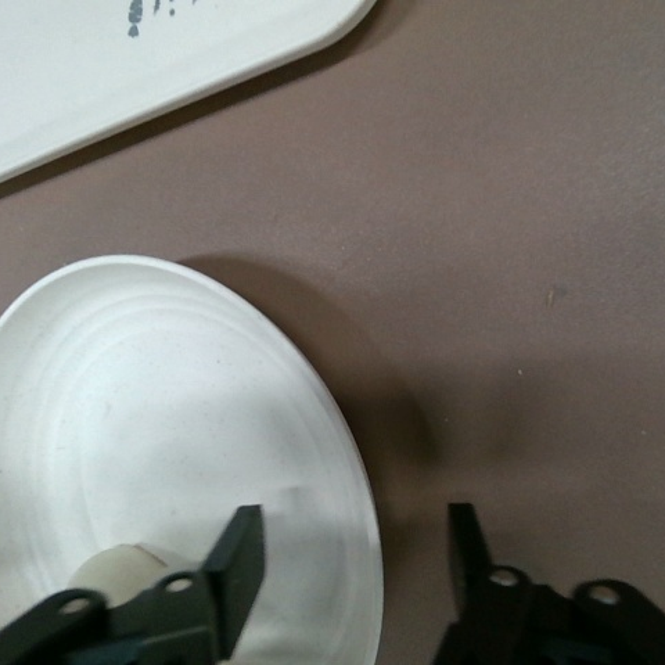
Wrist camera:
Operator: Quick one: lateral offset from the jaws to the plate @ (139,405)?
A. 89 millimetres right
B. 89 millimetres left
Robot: B
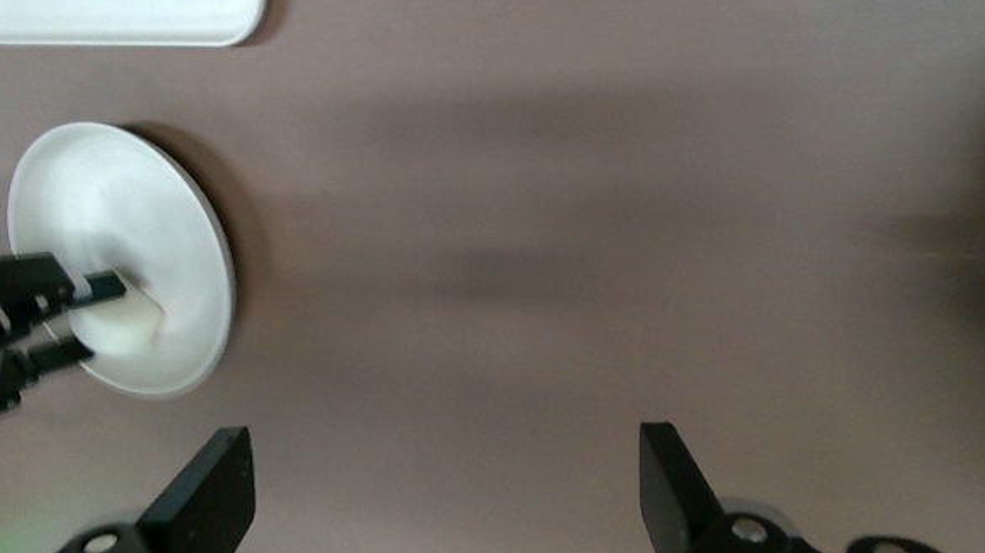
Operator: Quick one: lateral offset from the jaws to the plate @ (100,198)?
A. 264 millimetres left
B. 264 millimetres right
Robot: A
